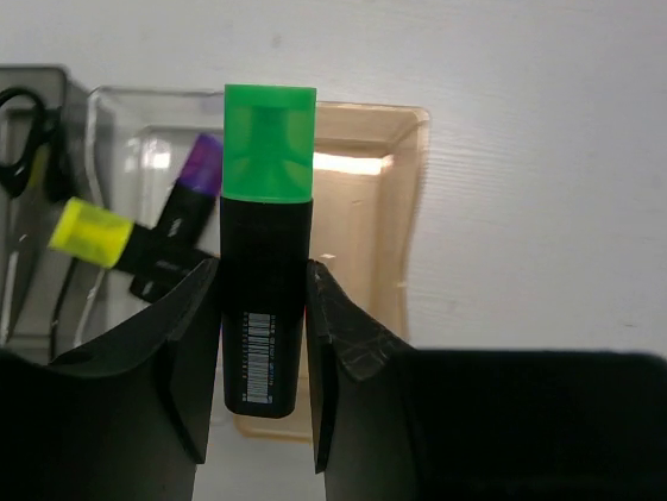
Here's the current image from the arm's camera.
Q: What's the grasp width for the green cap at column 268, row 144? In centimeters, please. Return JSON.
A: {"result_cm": 2.4}
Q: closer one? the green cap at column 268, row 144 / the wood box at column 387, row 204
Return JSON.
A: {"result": "green cap"}
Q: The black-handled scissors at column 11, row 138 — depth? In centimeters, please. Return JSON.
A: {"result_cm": 29.1}
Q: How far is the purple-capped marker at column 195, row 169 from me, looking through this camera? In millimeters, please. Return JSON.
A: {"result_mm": 271}
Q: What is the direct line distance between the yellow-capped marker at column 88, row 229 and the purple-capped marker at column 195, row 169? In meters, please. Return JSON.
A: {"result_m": 0.070}
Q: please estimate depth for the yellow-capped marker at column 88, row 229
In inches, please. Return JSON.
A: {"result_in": 9.0}
